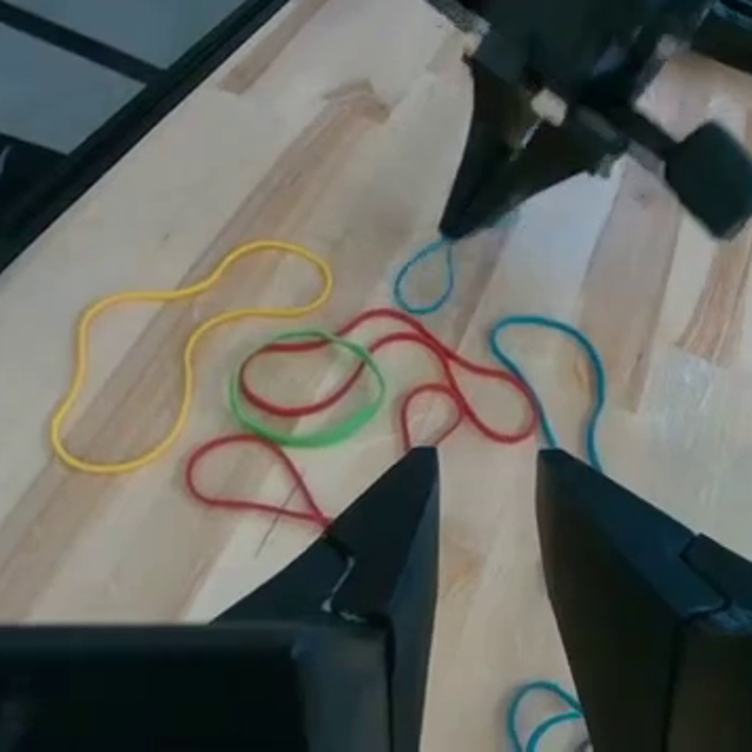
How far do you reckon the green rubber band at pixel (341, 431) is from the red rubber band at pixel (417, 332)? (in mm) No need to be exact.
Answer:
61 millimetres.
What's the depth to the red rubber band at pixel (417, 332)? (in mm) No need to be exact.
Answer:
312 millimetres.
